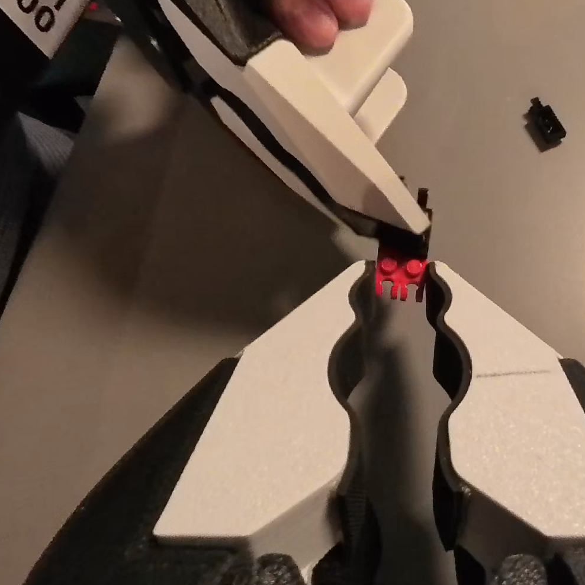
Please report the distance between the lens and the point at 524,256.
164 millimeters
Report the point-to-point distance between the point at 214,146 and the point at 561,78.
162 millimeters
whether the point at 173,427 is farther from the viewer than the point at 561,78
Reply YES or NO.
NO
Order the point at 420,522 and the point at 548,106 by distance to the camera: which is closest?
The point at 420,522
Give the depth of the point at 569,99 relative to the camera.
183 millimeters
